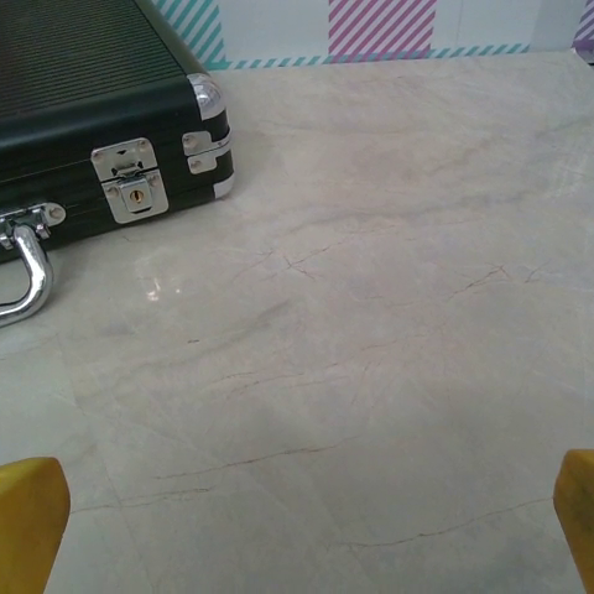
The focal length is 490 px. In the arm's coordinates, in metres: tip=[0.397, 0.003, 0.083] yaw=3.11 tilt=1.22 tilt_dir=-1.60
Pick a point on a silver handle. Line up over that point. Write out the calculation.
Silver handle: pixel (35, 275)
Going straight down, the gripper lands at: (313, 580)
Offset right in the picture ≈ -0.119 m
Offset up in the picture ≈ 0.113 m
Picture right, in the arm's axes = (cos(yaw), sin(yaw)) = (cos(3.11), sin(3.11)) = (-1.000, 0.032)
Picture up, in the arm's axes = (-sin(yaw), cos(yaw)) = (-0.032, -1.000)
Move = offset right * picture right + offset up * picture up = -0.119 * (-1.000, 0.032) + 0.113 * (-0.032, -1.000) = (0.115, -0.117) m
Target = tip + move = (0.397, 0.003) + (0.115, -0.117) = (0.512, -0.114) m
Length of the move = sqrt(0.115^2 + (-0.117)^2) = 0.164 m
Already lined up (within 0.02 m)? 0.164 >= 0.02, so no
